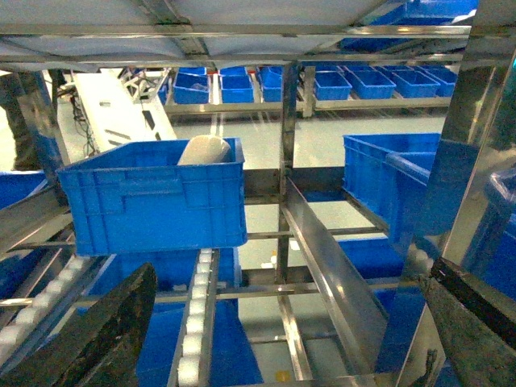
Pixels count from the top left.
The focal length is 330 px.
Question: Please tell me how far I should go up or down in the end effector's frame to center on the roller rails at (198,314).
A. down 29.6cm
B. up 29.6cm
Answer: A.

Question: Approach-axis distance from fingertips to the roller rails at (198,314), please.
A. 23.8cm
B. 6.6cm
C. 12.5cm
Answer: A.

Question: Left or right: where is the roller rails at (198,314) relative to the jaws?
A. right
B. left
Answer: B.

